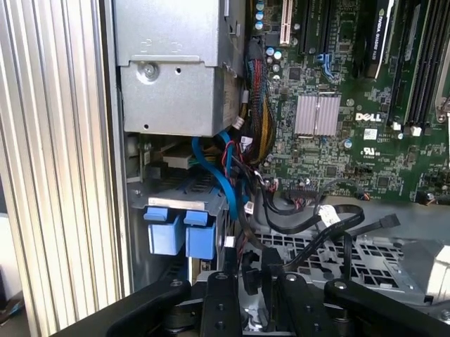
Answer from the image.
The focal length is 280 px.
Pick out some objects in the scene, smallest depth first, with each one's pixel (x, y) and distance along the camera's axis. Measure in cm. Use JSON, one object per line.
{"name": "silver metal power supply", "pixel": [180, 62], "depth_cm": 17.2}
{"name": "black cable", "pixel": [246, 227], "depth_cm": 23.5}
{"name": "multicolored wire bundle", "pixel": [260, 126], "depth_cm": 23.8}
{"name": "black cable", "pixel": [244, 170], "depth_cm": 25.1}
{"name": "black cable", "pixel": [347, 238], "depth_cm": 27.8}
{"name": "silver heatsink", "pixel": [316, 114], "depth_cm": 29.6}
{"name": "green motherboard", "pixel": [390, 137], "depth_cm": 29.7}
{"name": "black cable", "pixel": [319, 196], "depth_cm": 31.3}
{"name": "black cable", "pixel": [391, 220], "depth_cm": 31.4}
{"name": "black cable", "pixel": [271, 205], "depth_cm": 33.6}
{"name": "ribbed metal panel", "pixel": [56, 172], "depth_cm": 40.5}

